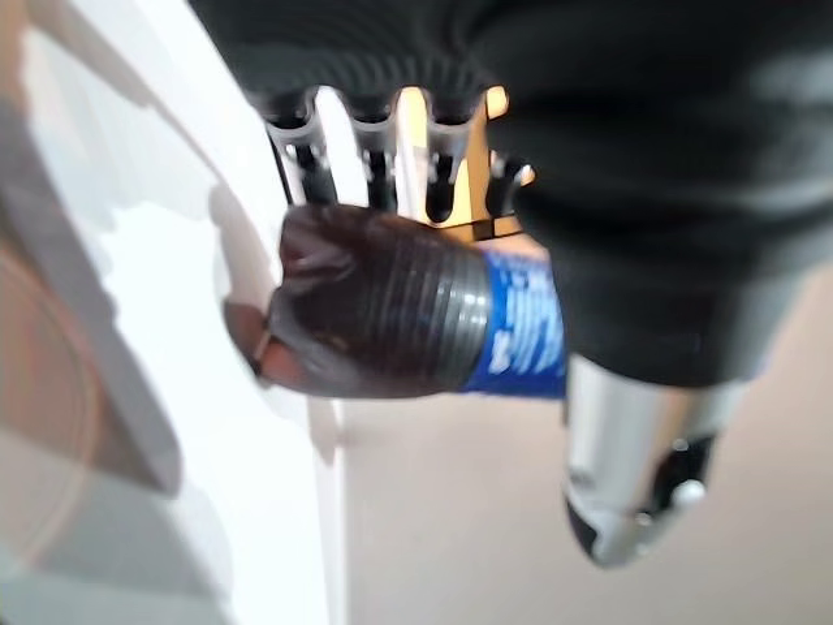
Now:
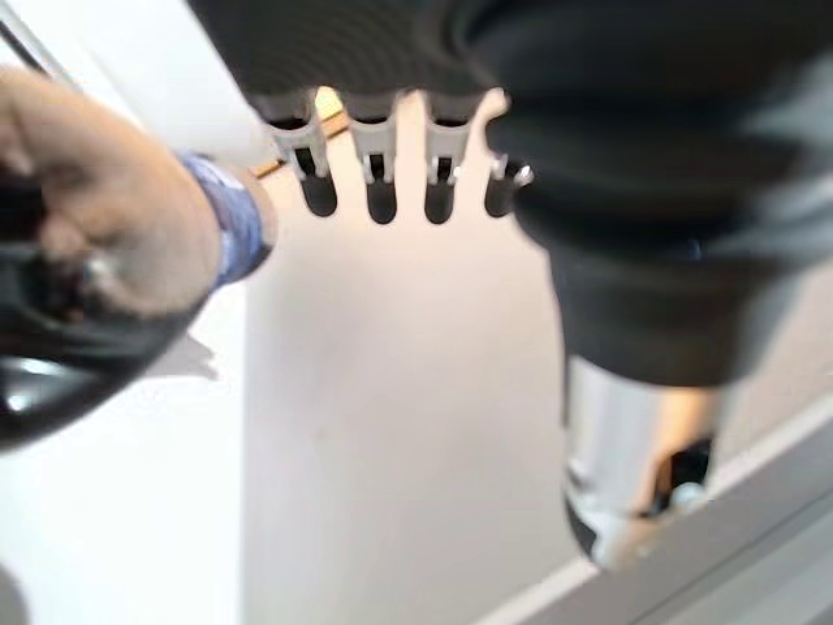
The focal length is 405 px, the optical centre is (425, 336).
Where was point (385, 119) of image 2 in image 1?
on the gripper
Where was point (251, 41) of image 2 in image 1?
on the gripper
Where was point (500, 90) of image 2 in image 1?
on the gripper
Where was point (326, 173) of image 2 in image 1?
on the gripper
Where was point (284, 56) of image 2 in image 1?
on the gripper
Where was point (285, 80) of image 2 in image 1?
on the gripper
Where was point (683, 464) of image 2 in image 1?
on the gripper
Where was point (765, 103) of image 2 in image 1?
on the gripper
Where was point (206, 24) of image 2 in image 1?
on the gripper
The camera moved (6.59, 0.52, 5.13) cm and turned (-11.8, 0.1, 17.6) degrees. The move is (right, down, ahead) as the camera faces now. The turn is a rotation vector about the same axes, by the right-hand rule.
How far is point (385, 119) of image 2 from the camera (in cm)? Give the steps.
Match in image 1: it moves with the camera, so can't triangulate
Depth by eye: about 13.3 cm
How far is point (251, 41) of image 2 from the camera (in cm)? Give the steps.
Match in image 1: it moves with the camera, so can't triangulate
Depth by eye: about 6.8 cm
